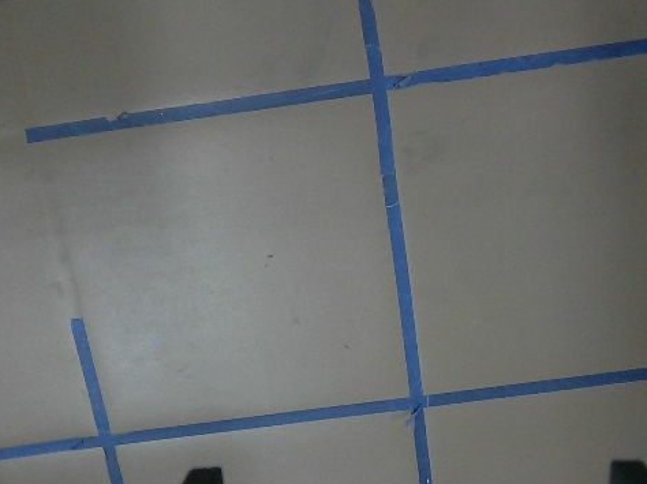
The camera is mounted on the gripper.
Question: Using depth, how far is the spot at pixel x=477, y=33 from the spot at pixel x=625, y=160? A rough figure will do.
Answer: 5 in

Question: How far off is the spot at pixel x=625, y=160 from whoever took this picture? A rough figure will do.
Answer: 17 in

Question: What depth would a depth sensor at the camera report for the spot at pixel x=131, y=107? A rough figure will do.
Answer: 18 in

